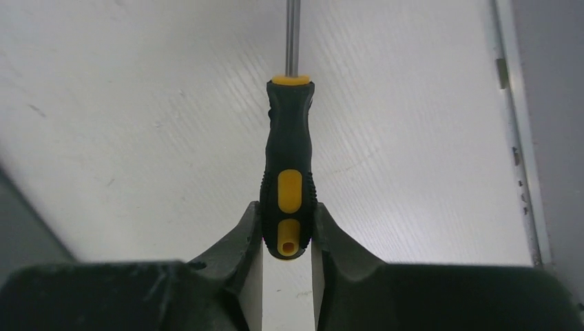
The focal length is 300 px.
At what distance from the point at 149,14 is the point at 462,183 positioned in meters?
0.25

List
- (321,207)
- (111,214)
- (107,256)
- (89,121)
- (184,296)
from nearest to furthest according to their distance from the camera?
(184,296) → (321,207) → (89,121) → (111,214) → (107,256)

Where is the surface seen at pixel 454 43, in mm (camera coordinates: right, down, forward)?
(100, -78, 183)

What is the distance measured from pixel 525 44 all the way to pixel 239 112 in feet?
0.61

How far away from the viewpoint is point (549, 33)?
173 millimetres

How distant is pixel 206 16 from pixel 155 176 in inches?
4.74

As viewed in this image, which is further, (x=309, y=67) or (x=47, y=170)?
(x=47, y=170)

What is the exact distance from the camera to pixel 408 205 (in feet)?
0.78

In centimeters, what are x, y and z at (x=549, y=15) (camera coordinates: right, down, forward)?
(14.7, -8.7, 16.8)

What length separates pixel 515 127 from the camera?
0.21 meters

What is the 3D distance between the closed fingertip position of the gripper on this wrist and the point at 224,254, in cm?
7.1

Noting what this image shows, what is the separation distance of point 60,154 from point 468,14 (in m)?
0.29

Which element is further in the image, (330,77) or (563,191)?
(563,191)

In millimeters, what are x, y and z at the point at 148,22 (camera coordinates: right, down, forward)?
(-87, -88, 178)

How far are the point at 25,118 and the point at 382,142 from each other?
0.821ft

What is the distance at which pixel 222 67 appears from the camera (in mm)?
190

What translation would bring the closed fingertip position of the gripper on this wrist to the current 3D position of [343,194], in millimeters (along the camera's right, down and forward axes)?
(41, 3, 84)

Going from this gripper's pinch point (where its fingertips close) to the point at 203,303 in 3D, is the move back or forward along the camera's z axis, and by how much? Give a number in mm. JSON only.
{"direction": "back", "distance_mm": 101}

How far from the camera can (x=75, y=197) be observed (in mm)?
233

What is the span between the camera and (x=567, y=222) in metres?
0.23

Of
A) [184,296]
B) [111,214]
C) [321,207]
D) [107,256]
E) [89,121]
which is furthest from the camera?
[107,256]

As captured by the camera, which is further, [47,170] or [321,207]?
[47,170]

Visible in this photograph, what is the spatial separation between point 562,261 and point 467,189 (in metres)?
0.12

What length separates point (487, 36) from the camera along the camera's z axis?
18.1 centimetres

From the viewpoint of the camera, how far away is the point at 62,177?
8.83 inches

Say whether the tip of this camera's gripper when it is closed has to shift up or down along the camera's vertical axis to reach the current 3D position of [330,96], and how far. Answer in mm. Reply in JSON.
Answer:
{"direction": "up", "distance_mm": 65}

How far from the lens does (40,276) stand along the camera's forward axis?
1.31 inches
